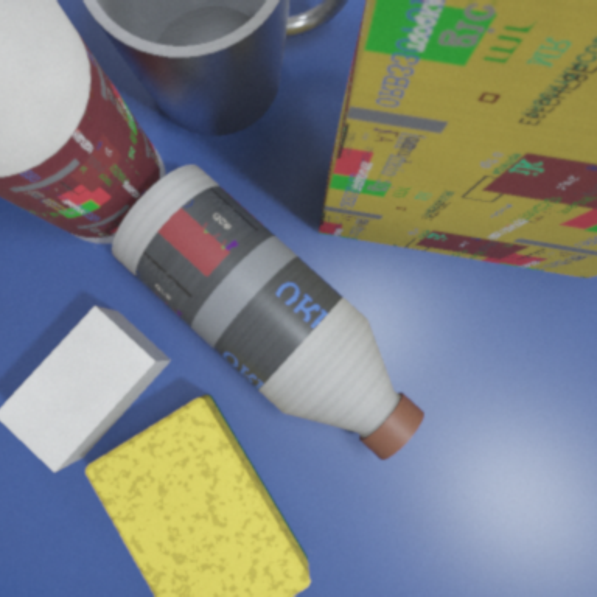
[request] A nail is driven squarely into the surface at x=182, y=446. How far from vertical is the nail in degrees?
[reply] 0
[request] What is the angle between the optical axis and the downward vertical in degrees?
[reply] 5
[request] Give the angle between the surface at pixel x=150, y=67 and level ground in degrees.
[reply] 87
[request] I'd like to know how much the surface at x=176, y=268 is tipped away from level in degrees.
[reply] 26
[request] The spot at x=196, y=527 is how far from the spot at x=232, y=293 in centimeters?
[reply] 11.1
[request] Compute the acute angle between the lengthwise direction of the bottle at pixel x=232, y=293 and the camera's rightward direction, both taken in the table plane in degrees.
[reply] 42
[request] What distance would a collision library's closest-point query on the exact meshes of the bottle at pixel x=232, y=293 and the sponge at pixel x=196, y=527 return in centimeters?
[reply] 2.1
